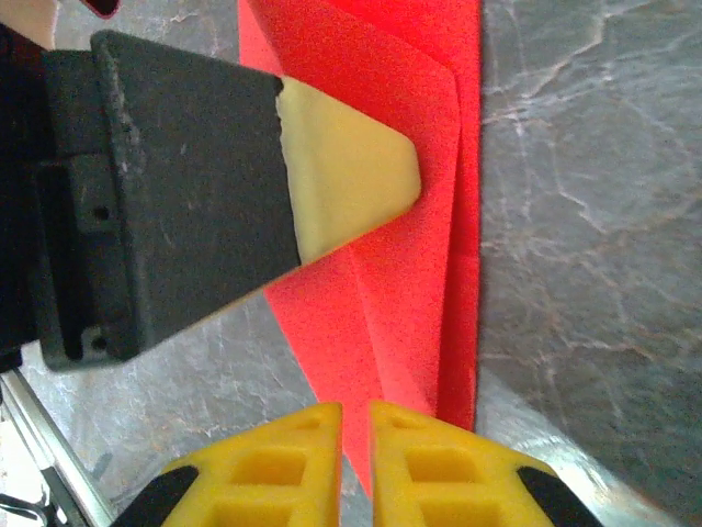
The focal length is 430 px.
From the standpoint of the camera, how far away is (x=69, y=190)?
85 mm

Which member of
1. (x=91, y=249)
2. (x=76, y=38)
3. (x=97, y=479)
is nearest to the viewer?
(x=91, y=249)

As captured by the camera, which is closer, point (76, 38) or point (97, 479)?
point (76, 38)

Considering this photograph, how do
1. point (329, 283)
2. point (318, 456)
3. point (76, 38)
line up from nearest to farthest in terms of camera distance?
point (318, 456) < point (329, 283) < point (76, 38)

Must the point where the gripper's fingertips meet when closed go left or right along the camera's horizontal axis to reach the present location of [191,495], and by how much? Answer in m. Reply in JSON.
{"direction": "left", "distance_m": 0.022}

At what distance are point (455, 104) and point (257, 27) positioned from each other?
8.8cm

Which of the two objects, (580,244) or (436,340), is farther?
(436,340)

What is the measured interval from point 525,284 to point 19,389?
0.573m

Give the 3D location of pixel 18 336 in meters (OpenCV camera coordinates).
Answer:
(-0.065, 0.015, 0.082)

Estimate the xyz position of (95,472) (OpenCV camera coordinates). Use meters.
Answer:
(-0.194, 0.159, 0.317)

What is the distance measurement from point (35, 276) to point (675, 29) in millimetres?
128

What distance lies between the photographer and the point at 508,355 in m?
0.101

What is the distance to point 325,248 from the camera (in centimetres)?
8.5

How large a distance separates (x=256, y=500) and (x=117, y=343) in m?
0.048

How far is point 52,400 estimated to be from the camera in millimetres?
383

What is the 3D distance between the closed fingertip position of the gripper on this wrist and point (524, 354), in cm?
4.1

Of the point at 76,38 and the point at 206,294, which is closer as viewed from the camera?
the point at 206,294

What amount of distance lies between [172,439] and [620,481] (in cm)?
21.0

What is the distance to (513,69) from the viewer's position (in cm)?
9.5

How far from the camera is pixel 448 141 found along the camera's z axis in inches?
4.07

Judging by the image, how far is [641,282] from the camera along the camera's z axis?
8.2 cm

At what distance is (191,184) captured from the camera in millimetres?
79

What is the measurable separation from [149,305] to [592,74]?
97 millimetres

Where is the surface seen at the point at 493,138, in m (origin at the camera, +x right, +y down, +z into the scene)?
(0.032, -0.028, 0.099)

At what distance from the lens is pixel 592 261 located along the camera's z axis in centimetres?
8.8

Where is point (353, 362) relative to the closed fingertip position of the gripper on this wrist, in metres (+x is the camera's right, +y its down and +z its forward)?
(-0.001, -0.003, 0.040)

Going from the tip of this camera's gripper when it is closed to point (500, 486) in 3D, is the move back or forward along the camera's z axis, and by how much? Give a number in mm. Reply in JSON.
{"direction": "back", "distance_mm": 35}
